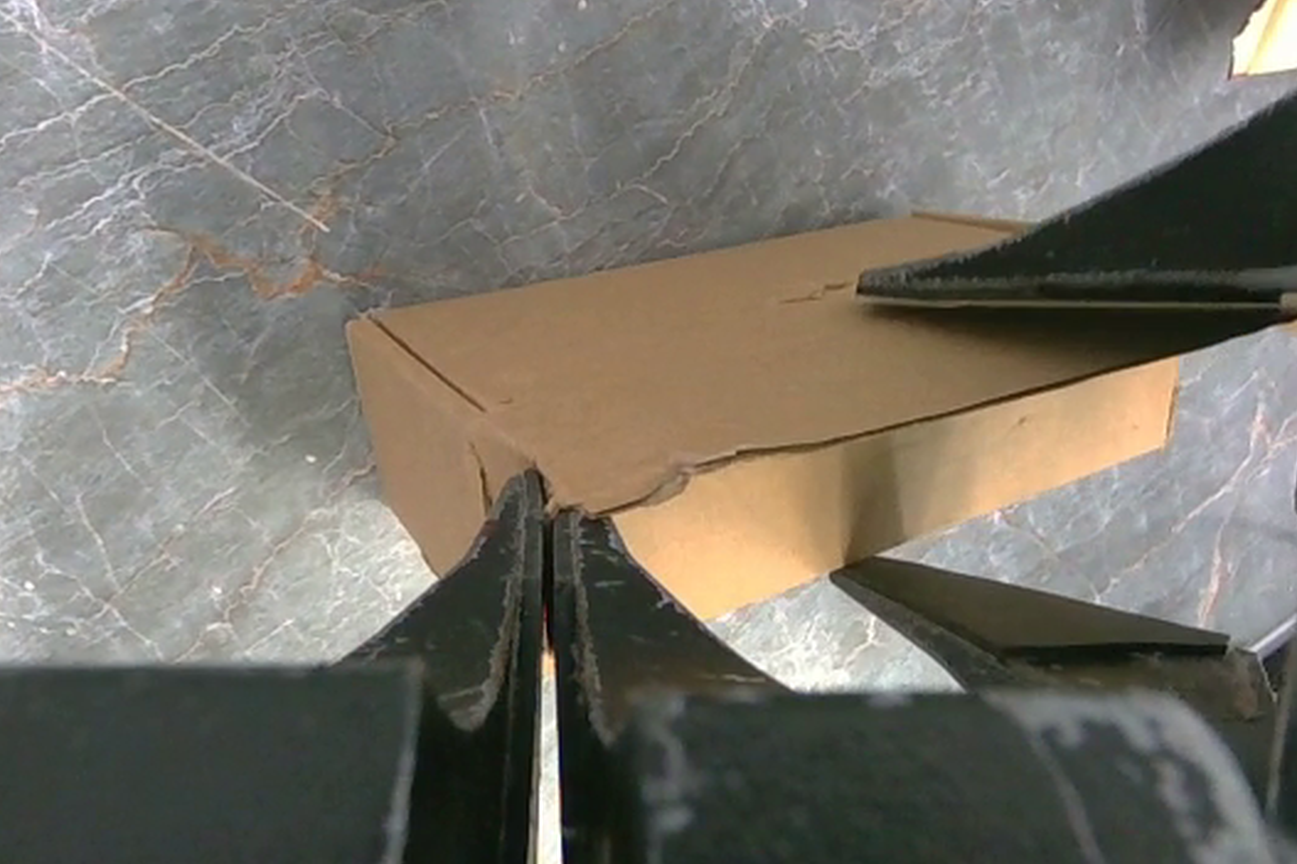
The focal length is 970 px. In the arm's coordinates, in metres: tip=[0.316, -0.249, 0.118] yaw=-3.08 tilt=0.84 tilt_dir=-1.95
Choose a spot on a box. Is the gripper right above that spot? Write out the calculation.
Box: at (746, 365)
Where the gripper would land: (456, 454)
Gap right in the picture ≈ 0.049 m
Gap up in the picture ≈ 0.017 m
Picture right, in the arm's axes = (cos(yaw), sin(yaw)) = (cos(-3.08), sin(-3.08)) = (-0.998, -0.062)
Picture up, in the arm's axes = (-sin(yaw), cos(yaw)) = (0.062, -0.998)
Move = gap right × picture right + gap up × picture up = 0.049 × (-0.998, -0.062) + 0.017 × (0.062, -0.998) = (-0.048, -0.020) m
New position = tip + move = (0.316, -0.249) + (-0.048, -0.020) = (0.268, -0.269) m
Distance to move = √((-0.048)² + (-0.020)²) = 0.052 m
Lined up (within 0.02 m)? 0.052 ≥ 0.02, so no
